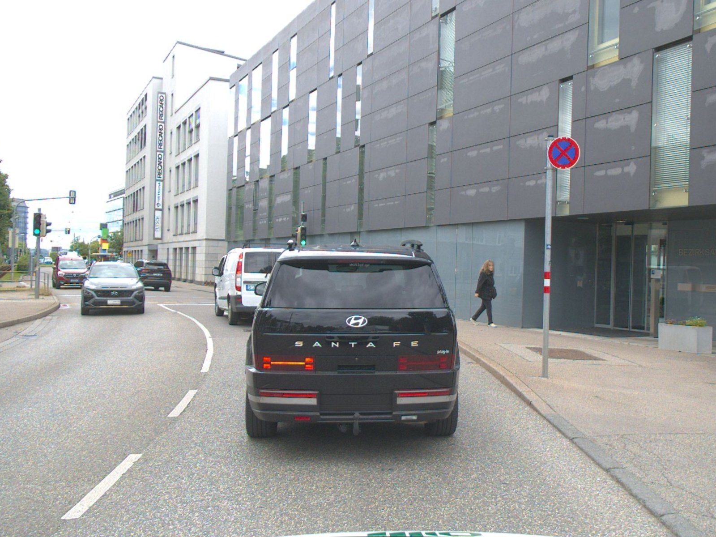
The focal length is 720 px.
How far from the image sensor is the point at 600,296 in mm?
20043

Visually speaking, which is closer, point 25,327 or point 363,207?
point 25,327

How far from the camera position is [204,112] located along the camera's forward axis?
55576 mm

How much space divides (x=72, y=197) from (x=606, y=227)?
149ft

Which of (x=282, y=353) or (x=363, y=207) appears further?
(x=363, y=207)

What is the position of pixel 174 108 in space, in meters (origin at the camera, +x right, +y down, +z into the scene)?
(-17.31, -14.42, 68.79)

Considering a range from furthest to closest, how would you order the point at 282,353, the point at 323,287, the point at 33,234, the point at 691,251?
1. the point at 33,234
2. the point at 691,251
3. the point at 323,287
4. the point at 282,353

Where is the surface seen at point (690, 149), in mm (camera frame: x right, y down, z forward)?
(6631, -2269, 14144)

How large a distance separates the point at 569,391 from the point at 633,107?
8873 mm

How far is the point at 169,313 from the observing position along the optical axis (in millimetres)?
22509

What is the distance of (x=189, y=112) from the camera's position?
200 ft

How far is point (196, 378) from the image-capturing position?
997 cm

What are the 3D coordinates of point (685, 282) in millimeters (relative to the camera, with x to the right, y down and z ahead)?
(8059, 333, 17483)

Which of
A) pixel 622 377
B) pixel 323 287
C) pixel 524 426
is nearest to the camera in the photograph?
pixel 524 426

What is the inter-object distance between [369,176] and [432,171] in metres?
4.67

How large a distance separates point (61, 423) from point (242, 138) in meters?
39.2

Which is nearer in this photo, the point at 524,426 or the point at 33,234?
the point at 524,426

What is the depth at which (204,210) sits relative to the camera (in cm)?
5474

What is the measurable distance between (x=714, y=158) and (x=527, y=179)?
5.78 meters

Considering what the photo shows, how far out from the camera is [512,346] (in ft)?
42.6

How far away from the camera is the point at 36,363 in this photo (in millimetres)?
11821

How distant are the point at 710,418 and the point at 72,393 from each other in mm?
7331

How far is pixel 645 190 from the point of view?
14992 millimetres
